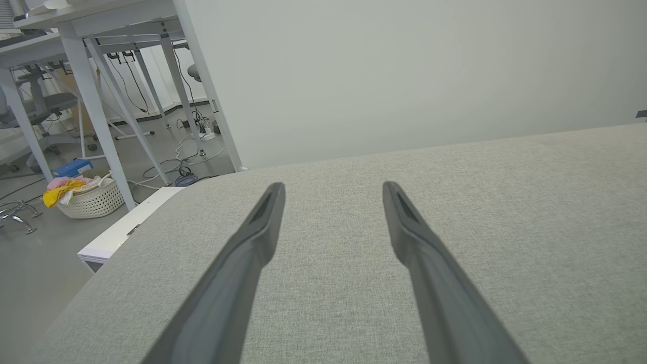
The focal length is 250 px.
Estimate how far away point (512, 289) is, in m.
0.201
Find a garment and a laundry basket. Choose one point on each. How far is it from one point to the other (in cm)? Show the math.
Garment: at (52, 195), depth ≈ 102.1 cm
Laundry basket: at (93, 203), depth ≈ 107.6 cm
Gap in the image plane ≈ 15.2 cm
Depth gap = 107.6 − 102.1 = 5.5 cm
Distance = √(gap in the image plane² + depth gap²) = √(15.2² + 5.5²) = 16.2 cm
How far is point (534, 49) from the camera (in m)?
0.556
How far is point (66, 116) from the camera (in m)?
2.213
